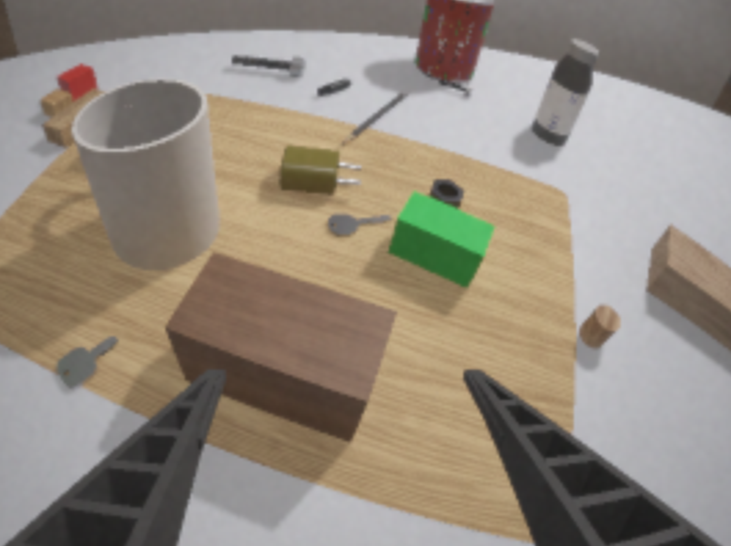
quick q: the mug @ (158, 177) farther from cam than the charger @ (313, 169)? No
closest to cam between the spot at (473, 514) and the spot at (235, 139)? The spot at (473, 514)
Estimate the camera's range to the cylinder @ (599, 326). A rough figure will do. Spell it out. Twenty-eight centimetres
How far is the block @ (282, 343) from the cylinder @ (599, 326)? A rough figure will do. Spell it out. Twenty-one centimetres
